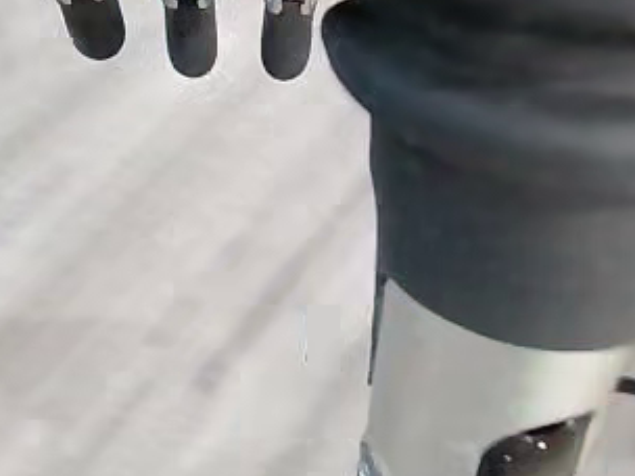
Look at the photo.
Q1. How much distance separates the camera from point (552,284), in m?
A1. Roughly 0.063 m

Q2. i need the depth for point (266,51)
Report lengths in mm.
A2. Roughly 186 mm

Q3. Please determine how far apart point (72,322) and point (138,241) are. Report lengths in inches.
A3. Roughly 3.7 in

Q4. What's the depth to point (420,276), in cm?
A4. Roughly 7.3 cm

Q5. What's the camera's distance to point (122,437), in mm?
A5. Roughly 557 mm

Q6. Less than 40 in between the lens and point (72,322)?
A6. Yes

